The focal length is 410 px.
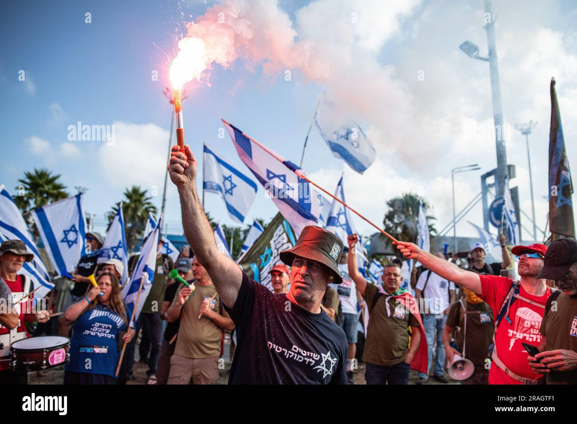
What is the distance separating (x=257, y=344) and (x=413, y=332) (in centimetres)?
379

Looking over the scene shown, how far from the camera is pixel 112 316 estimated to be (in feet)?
16.5

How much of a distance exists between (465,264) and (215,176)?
75.5 feet

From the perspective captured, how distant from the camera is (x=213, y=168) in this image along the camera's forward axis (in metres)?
8.51

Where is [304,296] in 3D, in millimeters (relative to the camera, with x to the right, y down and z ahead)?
(103, 536, 2621)

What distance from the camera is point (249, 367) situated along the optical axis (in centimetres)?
235

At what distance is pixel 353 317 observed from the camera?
8.58m

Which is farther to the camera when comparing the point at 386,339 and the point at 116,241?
the point at 116,241

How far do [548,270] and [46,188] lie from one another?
35648 millimetres

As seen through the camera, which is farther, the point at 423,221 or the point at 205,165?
the point at 423,221

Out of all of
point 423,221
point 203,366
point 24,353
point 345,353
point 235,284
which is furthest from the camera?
point 423,221

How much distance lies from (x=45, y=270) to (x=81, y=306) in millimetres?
3316

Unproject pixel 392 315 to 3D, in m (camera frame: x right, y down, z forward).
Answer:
(1.40, 1.40, 5.54)

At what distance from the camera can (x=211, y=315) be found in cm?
540

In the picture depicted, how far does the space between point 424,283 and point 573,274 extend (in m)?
5.73

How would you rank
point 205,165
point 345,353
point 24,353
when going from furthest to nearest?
point 205,165 → point 24,353 → point 345,353

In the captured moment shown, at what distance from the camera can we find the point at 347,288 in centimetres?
859

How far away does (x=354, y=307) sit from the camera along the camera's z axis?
28.2 ft

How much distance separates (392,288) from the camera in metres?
5.71

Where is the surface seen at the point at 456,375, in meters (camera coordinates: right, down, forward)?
(2.18, 2.12, 5.34)

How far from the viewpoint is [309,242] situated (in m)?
2.76

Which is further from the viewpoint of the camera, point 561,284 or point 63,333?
point 63,333

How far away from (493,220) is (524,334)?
7.36 meters
